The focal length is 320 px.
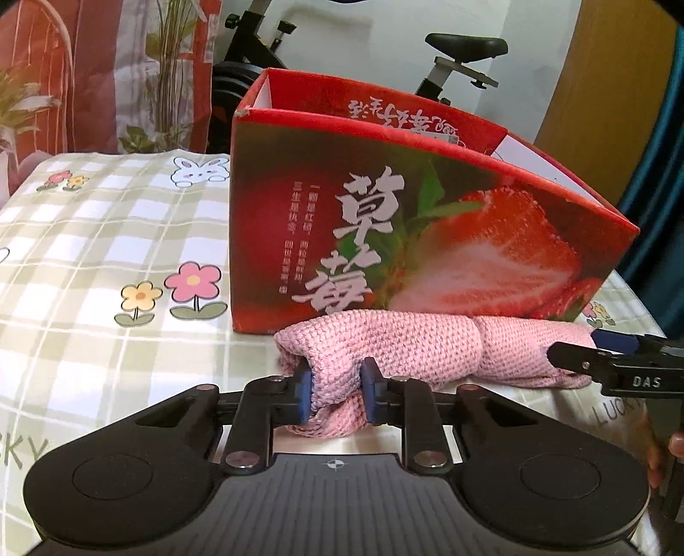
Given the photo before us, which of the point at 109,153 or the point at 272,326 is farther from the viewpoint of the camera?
the point at 109,153

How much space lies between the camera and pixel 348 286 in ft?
0.556

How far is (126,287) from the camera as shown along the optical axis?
0.190m

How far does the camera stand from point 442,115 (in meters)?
0.316

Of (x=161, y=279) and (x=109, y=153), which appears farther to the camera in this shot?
(x=109, y=153)

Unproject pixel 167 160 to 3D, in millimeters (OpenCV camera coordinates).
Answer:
(-218, -167, 348)

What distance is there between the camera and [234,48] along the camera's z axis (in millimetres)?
741

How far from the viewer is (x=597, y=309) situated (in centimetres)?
30.8

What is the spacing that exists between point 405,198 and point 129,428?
134 mm

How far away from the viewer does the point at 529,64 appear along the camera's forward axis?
26.51 inches

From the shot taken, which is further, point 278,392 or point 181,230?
point 181,230

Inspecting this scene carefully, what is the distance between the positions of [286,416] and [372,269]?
9.3 cm

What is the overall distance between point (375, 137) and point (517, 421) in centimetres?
11.2

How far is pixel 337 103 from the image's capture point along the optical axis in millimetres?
296

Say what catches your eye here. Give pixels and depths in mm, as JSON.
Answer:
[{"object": "tablecloth", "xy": [107, 239], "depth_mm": 219}, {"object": "pink knitted cloth", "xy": [426, 342], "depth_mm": 166}, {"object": "open red strawberry box", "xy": [426, 213], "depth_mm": 144}]

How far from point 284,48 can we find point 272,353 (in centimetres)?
123.4

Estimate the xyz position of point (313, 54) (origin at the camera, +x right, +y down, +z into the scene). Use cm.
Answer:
(-8.8, -88.5, 96.2)

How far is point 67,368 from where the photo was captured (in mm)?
135
